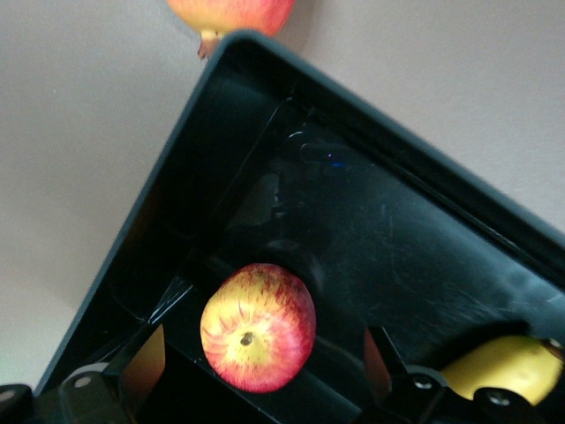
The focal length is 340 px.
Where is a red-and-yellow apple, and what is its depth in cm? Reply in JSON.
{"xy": [258, 328], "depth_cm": 19.1}
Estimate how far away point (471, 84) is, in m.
0.209
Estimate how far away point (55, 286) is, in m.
0.302
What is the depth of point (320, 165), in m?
0.237
